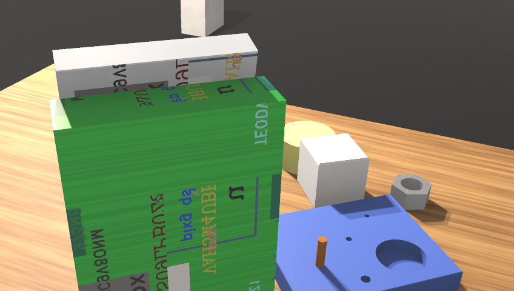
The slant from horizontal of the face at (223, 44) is 12°.
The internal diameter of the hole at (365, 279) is 0.7 cm.
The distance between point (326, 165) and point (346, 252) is 8.5 cm.
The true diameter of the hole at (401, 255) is 3.9 cm.
